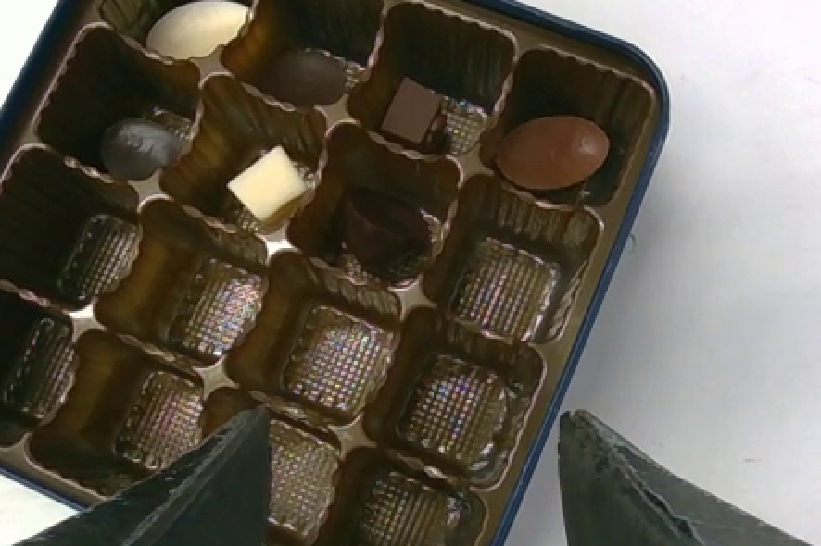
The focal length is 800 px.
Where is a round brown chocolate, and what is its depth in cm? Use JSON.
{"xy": [553, 152], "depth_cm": 26.3}
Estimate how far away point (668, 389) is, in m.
0.269
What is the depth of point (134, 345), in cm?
23.7
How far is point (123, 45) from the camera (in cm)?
25.2
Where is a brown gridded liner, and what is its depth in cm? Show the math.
Location: (121, 315)
Edge pixels: (4, 141), (560, 375)
Apparent size = sqrt((560 - 4)^2 + (375 - 141)^2) = 603 px
Actual size ≈ 17.8 cm
Distance = focal length * actual size / apparent size = 800 * 17.8 / 603 = 23.6 cm
